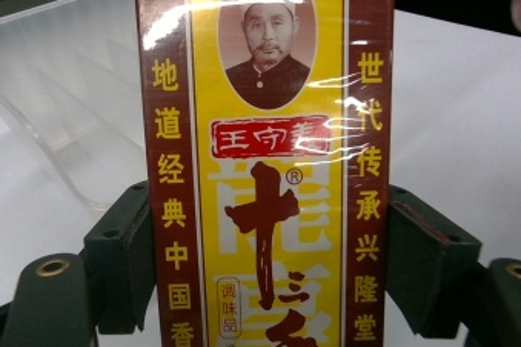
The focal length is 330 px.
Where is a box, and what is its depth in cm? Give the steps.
Position in the image: (266, 82)
Edges: (149, 184), (386, 184)
Apparent span = 386 − 149 = 237 px
True span ≈ 5.3 cm
Distance = focal length × true span ÷ apparent span = 330 × 5.3 ÷ 237 = 7.4 cm
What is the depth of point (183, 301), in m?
0.079
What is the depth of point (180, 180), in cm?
7.5
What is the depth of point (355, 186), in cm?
7.5
